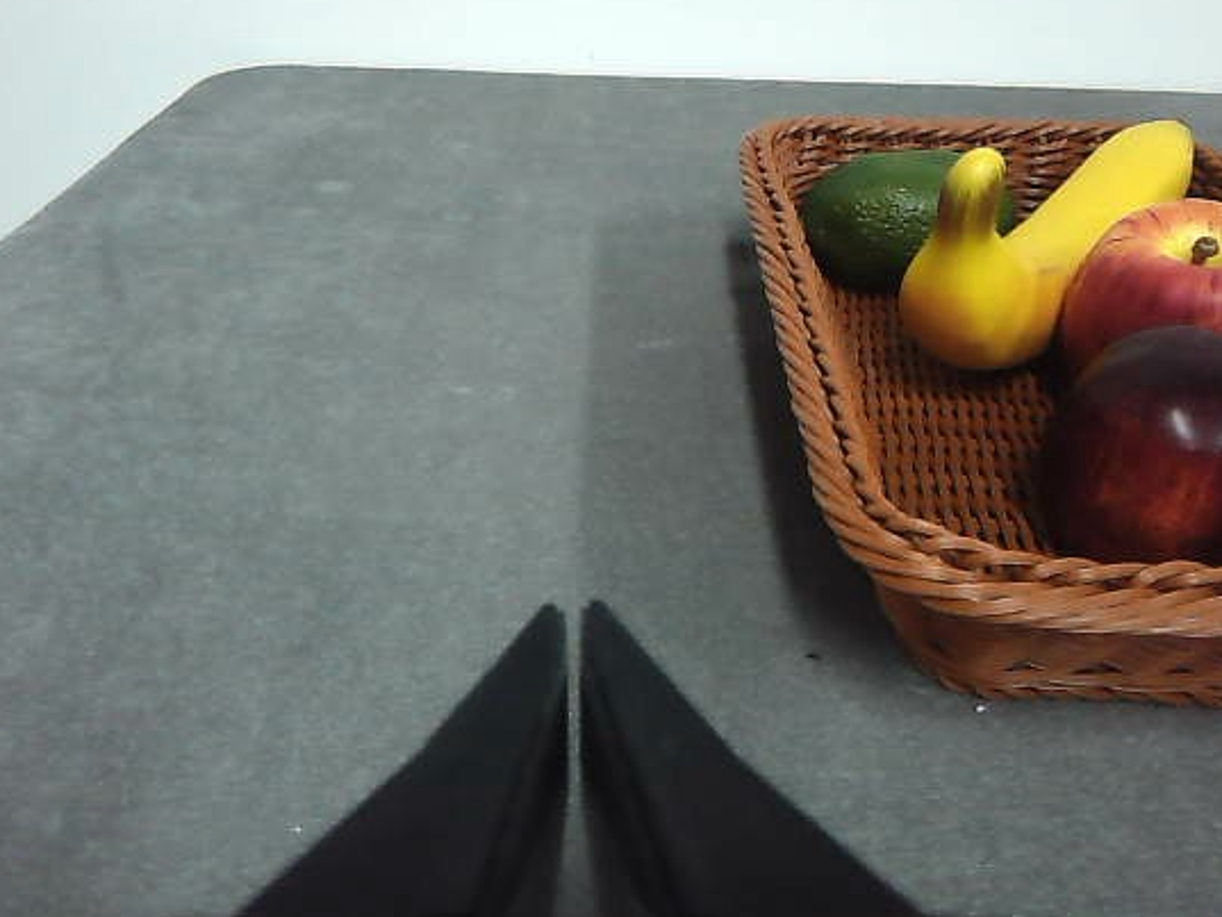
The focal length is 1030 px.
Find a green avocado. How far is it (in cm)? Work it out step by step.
Location: (884, 212)
Opposite edges: (840, 283), (889, 154)
Size in the image = sqrt((889 - 840)**2 + (283 - 154)**2) = 138 px
Actual size ~ 5.5 cm
Distance = focal length * actual size / size in the image = 1030 * 5.5 / 138 = 41.1 cm
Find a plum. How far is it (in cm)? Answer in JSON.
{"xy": [1166, 440], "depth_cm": 25.0}
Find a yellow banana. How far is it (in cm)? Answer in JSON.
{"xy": [1013, 253], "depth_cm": 32.8}
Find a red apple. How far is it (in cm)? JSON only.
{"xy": [1175, 271], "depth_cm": 30.9}
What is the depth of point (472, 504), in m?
0.32
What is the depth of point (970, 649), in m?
0.24
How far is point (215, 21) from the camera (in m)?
0.69
